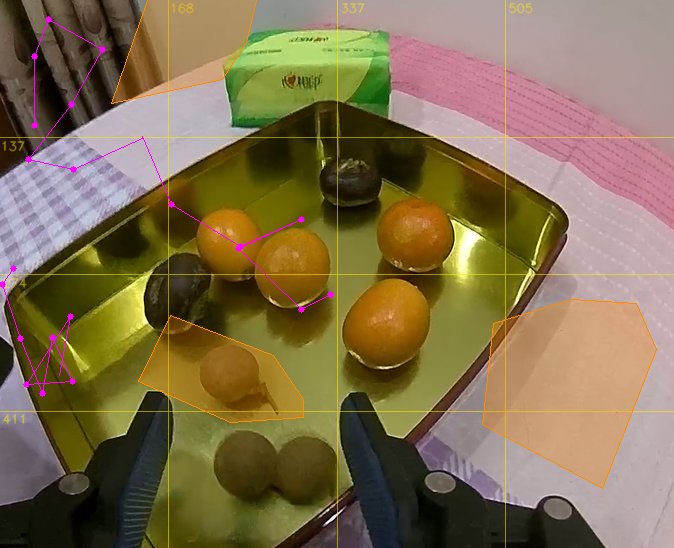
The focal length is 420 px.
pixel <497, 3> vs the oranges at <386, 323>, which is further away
pixel <497, 3>
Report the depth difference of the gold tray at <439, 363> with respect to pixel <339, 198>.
-6.2 centimeters
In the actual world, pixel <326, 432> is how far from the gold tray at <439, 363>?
6.2 centimeters
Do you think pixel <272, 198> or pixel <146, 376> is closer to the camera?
pixel <146, 376>
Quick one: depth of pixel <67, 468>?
10.9 centimeters
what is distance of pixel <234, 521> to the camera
14.2 centimeters
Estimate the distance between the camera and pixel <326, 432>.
16.9 centimeters
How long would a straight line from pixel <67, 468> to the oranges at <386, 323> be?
13.3 centimeters
